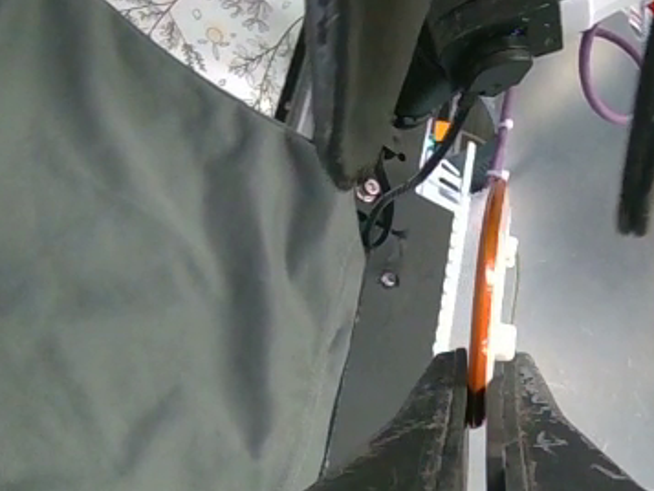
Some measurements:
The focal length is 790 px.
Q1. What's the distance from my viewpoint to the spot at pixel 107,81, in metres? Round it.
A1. 0.40 m

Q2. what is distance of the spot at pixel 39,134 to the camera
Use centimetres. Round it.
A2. 38 cm

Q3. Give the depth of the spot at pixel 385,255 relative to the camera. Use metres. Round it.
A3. 0.46 m

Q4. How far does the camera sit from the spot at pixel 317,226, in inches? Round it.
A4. 17 in

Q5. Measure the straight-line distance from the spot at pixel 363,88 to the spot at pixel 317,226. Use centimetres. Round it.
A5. 31 cm

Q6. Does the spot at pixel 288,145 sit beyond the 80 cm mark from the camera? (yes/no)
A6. no

